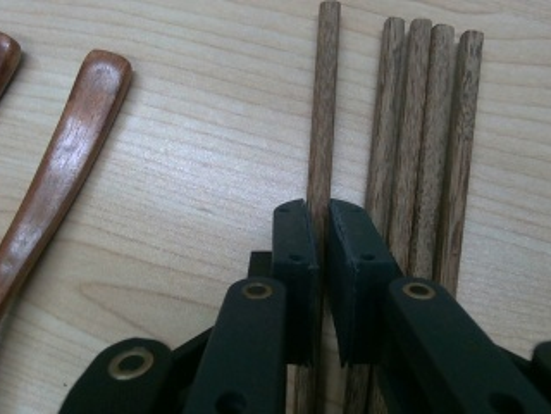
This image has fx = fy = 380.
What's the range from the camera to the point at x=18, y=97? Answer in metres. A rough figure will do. Around 0.13 meters.
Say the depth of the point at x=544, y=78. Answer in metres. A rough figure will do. Around 0.12 meters.
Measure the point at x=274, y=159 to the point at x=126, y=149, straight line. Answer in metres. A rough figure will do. Around 0.05 meters.
